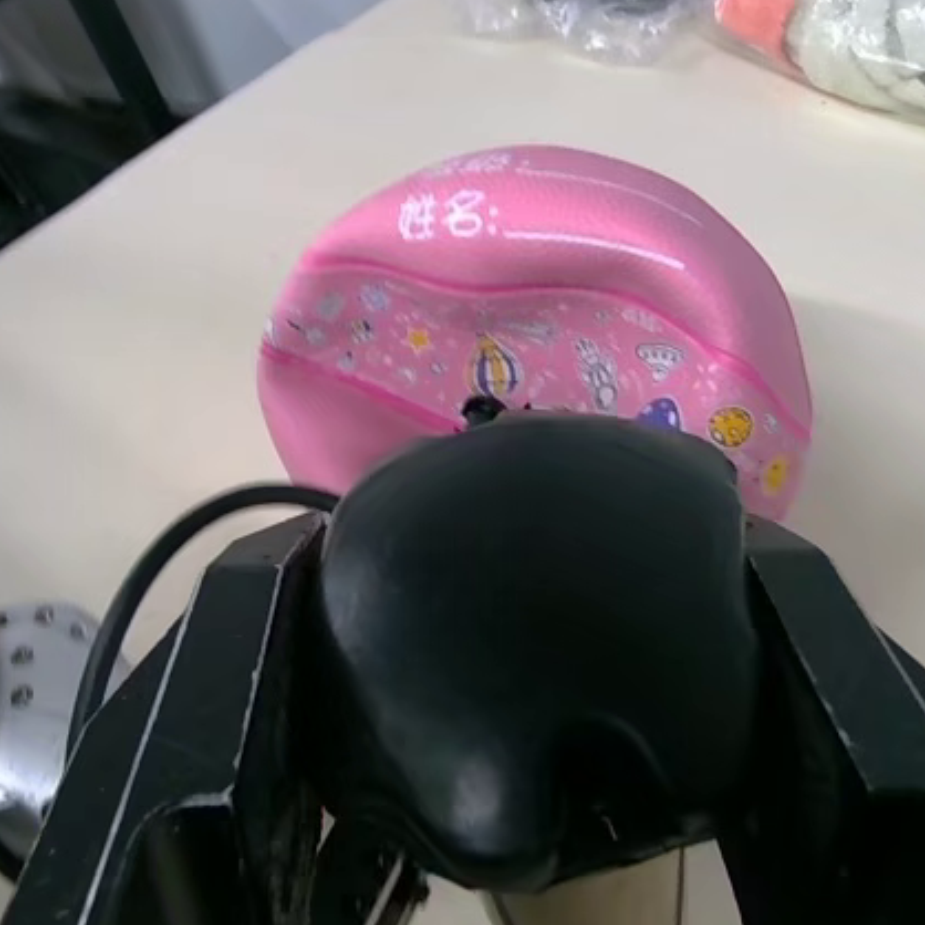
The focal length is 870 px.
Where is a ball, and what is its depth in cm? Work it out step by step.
Pixel: (541, 310)
Endpoints: (272, 306), (798, 341)
Size in the image = √((798 - 272)² + (341 - 306)²) = 527 px
Real size ≈ 16.4 cm
Depth = focal length × real size / size in the image = 870 × 16.4 / 527 = 27.1 cm
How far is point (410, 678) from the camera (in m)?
0.063
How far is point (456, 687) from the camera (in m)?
0.062
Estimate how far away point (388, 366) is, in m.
0.293
